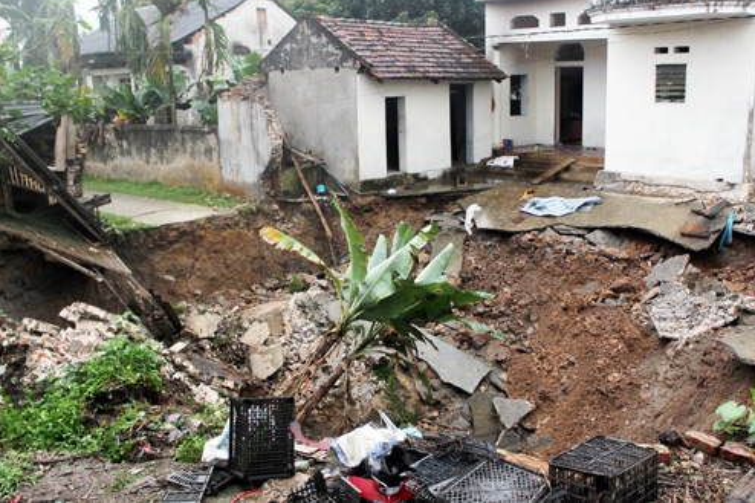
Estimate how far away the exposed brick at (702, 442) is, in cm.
650.2
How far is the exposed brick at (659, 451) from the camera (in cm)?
614.5
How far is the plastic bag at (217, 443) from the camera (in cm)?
591.4
